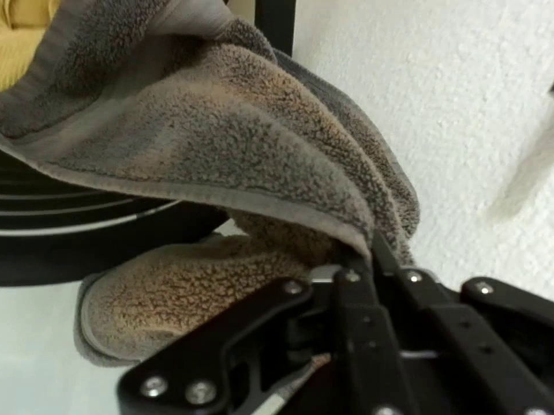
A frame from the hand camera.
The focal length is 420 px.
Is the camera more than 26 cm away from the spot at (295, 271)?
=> No
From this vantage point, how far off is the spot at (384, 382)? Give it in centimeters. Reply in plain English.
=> The spot at (384, 382) sits about 7.6 cm away.
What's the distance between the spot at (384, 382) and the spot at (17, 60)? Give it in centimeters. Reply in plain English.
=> approx 61.7 cm
